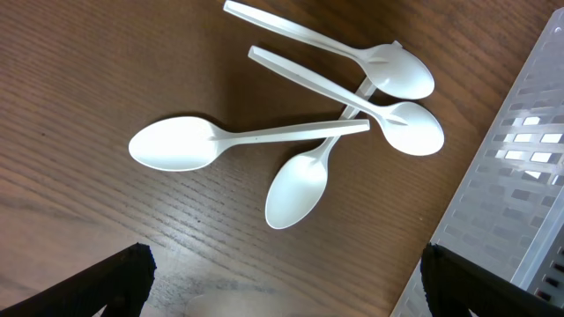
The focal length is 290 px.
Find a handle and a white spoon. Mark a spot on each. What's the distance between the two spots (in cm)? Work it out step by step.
Handle: pixel (318, 130), depth: about 20.7 cm
White spoon: pixel (179, 144), depth: about 19.7 cm
Difference in the image plane: about 9.8 cm
Depth difference = 20.7 - 19.7 = 1.0 cm
Distance = sqrt(difference in the image plane^2 + depth difference^2) = sqrt(9.8^2 + 1.0^2) = 9.9 cm
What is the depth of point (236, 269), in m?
0.222
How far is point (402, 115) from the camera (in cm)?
21.5
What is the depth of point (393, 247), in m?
0.237
